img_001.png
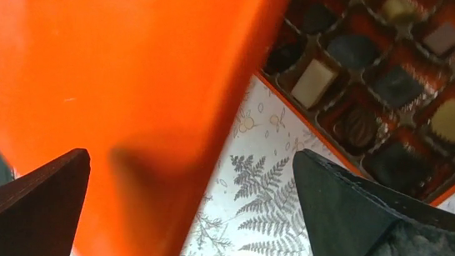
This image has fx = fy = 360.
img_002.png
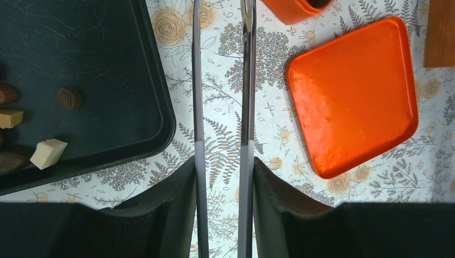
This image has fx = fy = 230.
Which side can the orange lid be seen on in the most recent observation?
right

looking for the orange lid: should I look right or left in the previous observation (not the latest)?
left

